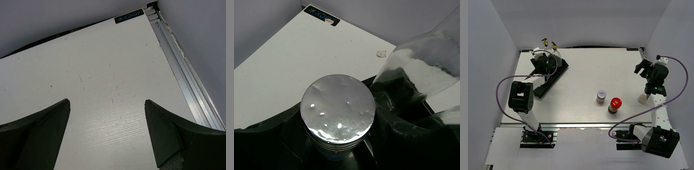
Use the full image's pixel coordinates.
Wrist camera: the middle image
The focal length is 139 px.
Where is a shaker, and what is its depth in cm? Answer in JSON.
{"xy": [338, 102], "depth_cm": 10.4}
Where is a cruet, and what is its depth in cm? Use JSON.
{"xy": [426, 58], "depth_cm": 11.6}
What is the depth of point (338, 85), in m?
0.112
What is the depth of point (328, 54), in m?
0.351
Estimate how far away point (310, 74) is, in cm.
32.1
